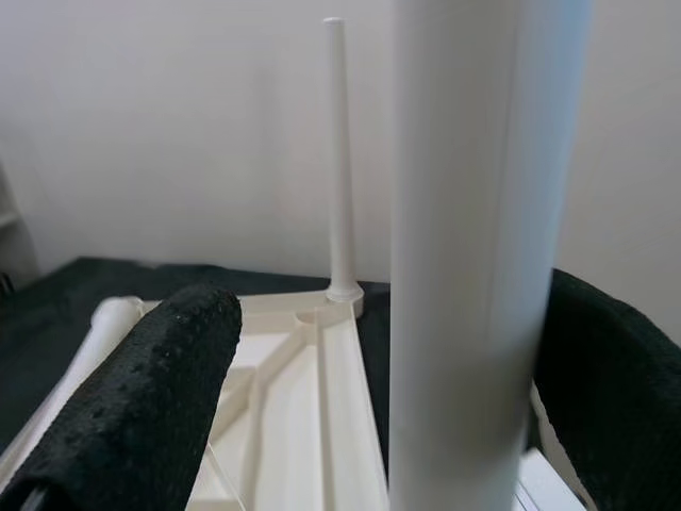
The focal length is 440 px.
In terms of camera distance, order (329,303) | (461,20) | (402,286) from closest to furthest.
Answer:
(461,20) → (402,286) → (329,303)

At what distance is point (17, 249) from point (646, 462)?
1.05 m

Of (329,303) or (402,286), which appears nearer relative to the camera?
(402,286)

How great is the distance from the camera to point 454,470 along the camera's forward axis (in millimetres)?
84

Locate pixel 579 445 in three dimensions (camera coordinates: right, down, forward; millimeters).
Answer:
(41, 34, 76)

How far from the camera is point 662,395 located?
6.1 centimetres

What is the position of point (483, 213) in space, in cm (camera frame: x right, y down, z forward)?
(2.1, -0.6, 6.7)

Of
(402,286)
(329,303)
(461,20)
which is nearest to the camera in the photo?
(461,20)

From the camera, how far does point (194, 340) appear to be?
0.07 metres

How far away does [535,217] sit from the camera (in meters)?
0.07

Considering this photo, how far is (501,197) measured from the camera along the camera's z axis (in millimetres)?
66

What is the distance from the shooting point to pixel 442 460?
0.277 feet

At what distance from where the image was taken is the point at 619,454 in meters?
0.07

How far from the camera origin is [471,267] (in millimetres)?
70

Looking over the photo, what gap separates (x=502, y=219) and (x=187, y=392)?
55 millimetres

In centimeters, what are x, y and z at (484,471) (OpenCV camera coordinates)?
(2.7, 4.2, 8.4)

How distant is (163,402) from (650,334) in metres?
0.07

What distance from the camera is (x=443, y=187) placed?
6.7 centimetres

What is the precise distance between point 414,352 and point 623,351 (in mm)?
33

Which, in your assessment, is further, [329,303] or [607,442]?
[329,303]

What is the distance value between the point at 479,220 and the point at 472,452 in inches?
1.81

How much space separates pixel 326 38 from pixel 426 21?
495mm
